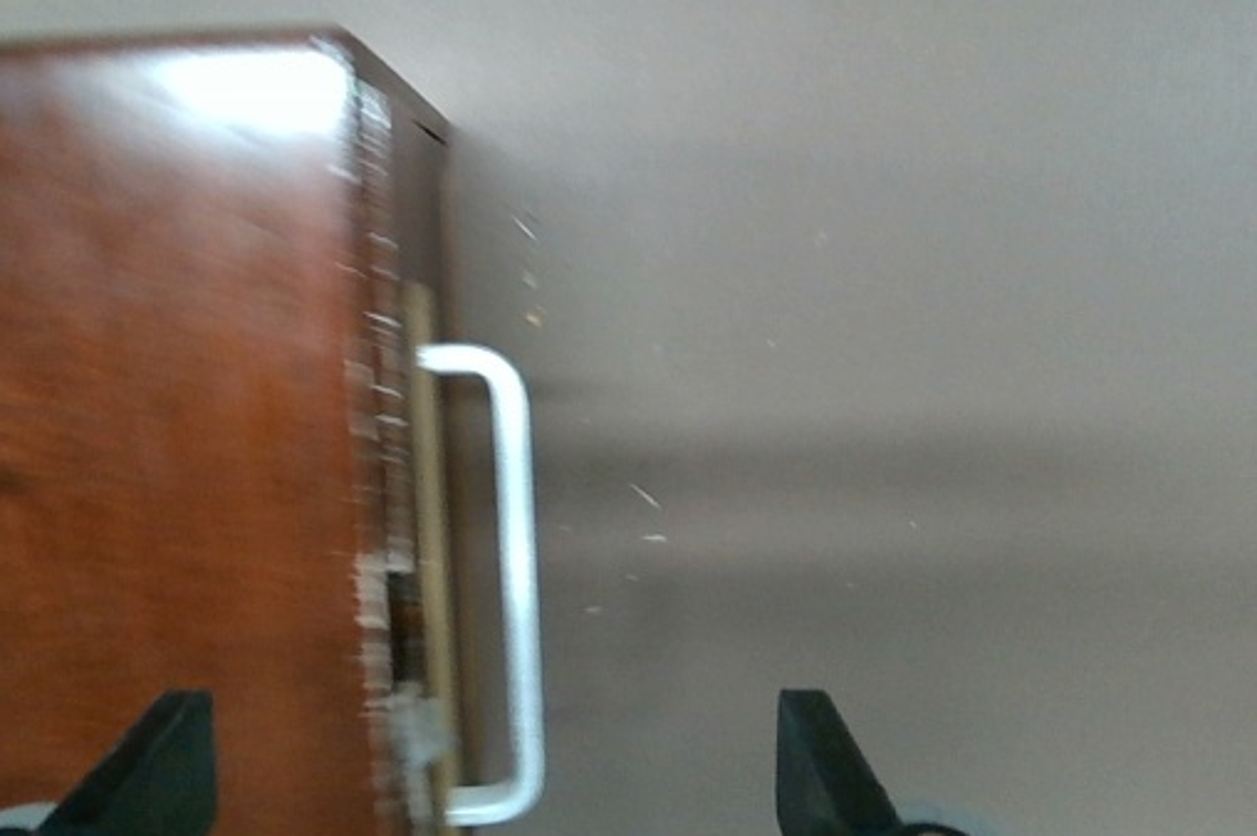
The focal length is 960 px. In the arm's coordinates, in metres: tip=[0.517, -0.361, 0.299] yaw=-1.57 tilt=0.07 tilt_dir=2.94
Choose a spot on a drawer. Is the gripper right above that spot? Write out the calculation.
Drawer: pixel (419, 567)
Spot straight below the gripper: (544, 387)
Gap right in the image ≈ -0.036 m
Gap up in the image ≈ -0.026 m
Image right, in the arm's axes = (cos(yaw), sin(yaw)) = (cos(-1.57), sin(-1.57)) = (0.001, -1.000)
Image up, in the arm's axes = (-sin(yaw), cos(yaw)) = (1.000, 0.001)
Move = gap right * image right + gap up * image up = -0.036 * (0.001, -1.000) + (-0.026) * (1.000, 0.001) = (-0.026, 0.036) m
New position = tip + move = (0.517, -0.361) + (-0.026, 0.036) = (0.491, -0.325) m
Distance to move = sqrt((-0.026)^2 + 0.036^2) = 0.044 m
Lined up (within 0.02 m)? 0.044 >= 0.02, so no
